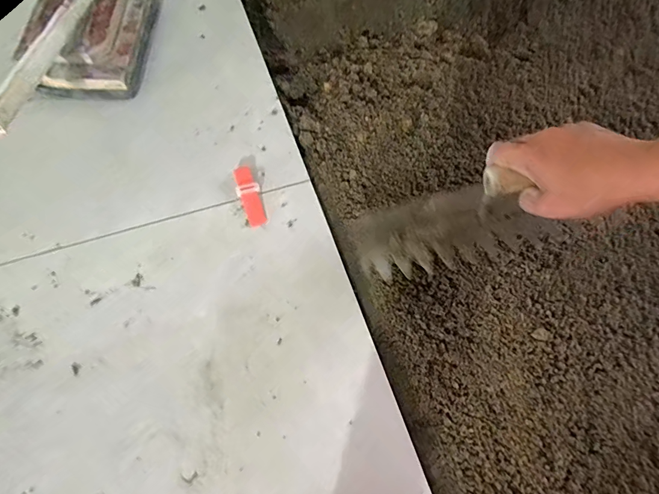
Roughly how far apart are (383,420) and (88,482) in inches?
11.80

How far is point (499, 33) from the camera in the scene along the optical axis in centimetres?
71.5

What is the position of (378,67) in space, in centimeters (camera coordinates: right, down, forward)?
(8.1, -28.8, 65.4)

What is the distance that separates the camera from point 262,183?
544 millimetres

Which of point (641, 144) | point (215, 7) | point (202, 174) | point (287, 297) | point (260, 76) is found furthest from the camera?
point (215, 7)

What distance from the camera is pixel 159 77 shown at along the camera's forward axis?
617 mm

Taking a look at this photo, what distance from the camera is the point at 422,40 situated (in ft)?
2.39

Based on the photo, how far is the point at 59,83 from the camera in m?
0.58

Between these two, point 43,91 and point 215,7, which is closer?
point 43,91

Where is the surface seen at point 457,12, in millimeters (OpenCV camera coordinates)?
(239, -434, 755)

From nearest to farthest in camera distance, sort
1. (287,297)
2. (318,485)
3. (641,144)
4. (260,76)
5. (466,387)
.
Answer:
(641,144), (318,485), (466,387), (287,297), (260,76)

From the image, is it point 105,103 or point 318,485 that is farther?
point 105,103

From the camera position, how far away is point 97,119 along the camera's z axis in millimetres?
593

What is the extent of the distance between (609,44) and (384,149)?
1.480ft

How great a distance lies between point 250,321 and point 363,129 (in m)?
0.31

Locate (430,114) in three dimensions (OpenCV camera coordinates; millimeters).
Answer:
(152, -197, 603)

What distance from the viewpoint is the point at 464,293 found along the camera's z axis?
480 mm

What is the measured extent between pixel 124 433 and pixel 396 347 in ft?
0.99

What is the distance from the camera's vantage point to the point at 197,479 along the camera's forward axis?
1.296 feet

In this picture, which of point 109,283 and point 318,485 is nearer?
point 318,485

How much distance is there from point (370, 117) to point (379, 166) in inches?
2.87

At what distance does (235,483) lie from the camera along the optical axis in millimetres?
391

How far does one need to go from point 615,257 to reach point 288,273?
16.54 inches
